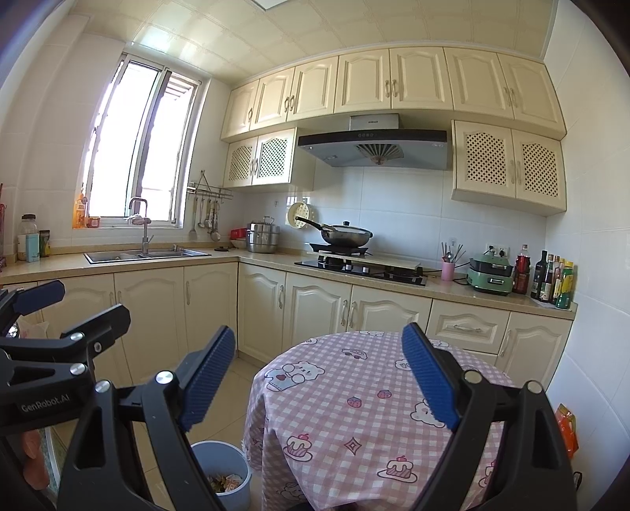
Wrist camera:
> What's the depth to pixel x=284, y=460? Roughly is fine. Tell me briefly.
0.3 m from the camera.
> How far into the scene is pixel x=264, y=214, counting from the camera? Roughly is fine. Tell me briefly.
About 2.2 m.
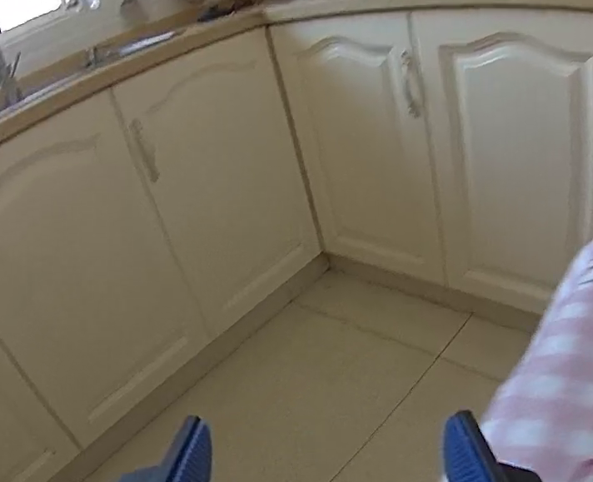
> What's the depth to pixel x=333, y=74? Roughly is fine. Tell me briefly.
1.1 m from the camera.
> How far into the scene is pixel x=582, y=190, counting from the camera? Roughly is fine. Tell me briefly.
About 0.9 m.
